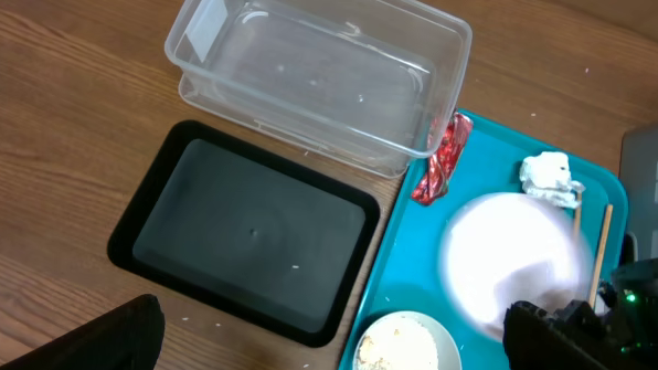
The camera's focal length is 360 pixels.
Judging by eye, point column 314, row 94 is 19.3 inches from the camera.
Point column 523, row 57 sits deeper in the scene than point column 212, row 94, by 3.5 inches.
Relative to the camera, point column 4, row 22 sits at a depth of 18.8 inches.
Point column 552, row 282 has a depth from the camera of 17.9 inches.
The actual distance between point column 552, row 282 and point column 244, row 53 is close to 20.1 inches.
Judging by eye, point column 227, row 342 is 16.1 inches from the camera.
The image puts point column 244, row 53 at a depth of 19.5 inches.
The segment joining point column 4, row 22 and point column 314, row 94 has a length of 16.3 inches.
